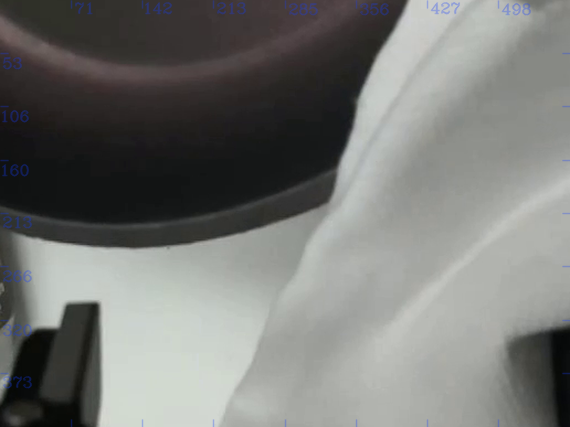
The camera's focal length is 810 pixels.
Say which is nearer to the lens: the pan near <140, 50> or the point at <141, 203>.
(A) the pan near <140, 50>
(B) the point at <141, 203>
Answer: (B)
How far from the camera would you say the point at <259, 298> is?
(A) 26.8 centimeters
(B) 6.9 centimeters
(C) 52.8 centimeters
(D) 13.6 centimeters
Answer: (A)
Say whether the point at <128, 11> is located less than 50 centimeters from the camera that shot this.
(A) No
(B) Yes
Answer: (B)
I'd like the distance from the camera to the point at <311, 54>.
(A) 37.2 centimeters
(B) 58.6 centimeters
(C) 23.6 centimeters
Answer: (C)
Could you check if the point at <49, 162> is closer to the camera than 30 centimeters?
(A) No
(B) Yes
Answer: (B)
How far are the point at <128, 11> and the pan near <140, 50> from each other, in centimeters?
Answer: 1.3 centimeters.
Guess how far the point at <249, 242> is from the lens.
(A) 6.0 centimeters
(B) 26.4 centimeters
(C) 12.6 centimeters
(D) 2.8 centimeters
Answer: (B)
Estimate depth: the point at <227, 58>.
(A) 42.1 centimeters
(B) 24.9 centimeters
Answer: (B)
